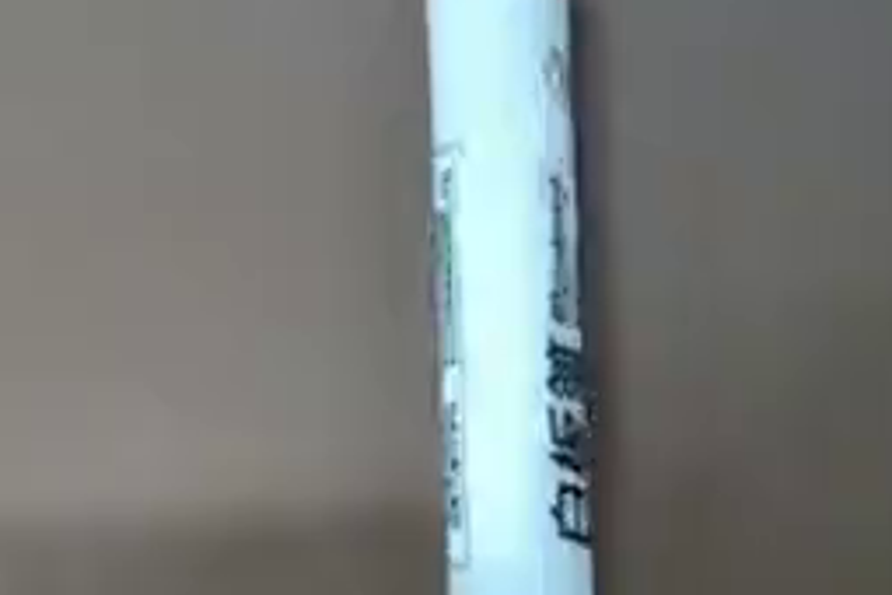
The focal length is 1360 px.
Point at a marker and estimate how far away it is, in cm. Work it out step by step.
Pixel: (505, 190)
Endpoints: (447, 553), (590, 547)
Apparent size = √((590 - 447)² + (553 - 547)²) = 143 px
Real size ≈ 1.5 cm
Distance = focal length × real size / apparent size = 1360 × 1.5 / 143 = 14.3 cm
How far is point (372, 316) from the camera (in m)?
0.153
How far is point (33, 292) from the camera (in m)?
0.161
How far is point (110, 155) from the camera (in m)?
0.161
